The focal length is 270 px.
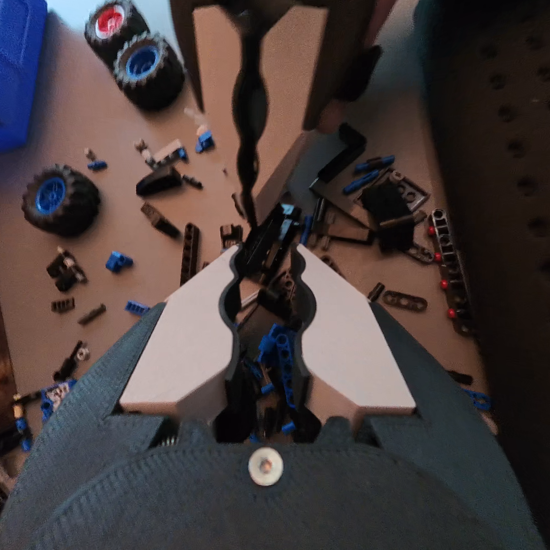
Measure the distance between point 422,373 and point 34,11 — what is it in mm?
465

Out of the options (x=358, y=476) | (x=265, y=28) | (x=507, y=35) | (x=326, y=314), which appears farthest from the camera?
(x=507, y=35)

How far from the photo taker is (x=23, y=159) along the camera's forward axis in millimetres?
267

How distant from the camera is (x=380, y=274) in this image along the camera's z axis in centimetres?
16.9

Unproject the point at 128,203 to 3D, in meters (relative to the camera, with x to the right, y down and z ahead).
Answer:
(-0.122, -0.059, 0.226)

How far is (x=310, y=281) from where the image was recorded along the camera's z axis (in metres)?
0.104

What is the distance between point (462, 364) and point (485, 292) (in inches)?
1.59

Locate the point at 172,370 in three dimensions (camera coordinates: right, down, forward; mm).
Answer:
(-27, 25, 70)

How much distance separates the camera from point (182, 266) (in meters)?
0.192

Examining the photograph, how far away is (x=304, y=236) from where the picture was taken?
180 millimetres

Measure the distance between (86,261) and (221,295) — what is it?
0.617 feet

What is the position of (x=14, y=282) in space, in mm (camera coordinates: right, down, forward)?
(-230, 7, 237)

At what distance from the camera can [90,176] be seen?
0.795 ft

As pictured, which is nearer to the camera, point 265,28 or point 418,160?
point 265,28

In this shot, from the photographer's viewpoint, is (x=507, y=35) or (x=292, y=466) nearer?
(x=292, y=466)

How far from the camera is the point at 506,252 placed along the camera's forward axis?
5.41 inches

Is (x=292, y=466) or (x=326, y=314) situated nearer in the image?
(x=292, y=466)

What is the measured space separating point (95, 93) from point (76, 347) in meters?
0.239

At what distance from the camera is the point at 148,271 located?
20.8cm

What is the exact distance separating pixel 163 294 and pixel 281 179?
0.394 feet

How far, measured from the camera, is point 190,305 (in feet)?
0.301

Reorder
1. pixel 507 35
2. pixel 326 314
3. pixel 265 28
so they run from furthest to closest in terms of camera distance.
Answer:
1. pixel 507 35
2. pixel 265 28
3. pixel 326 314

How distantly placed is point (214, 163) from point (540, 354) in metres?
0.225
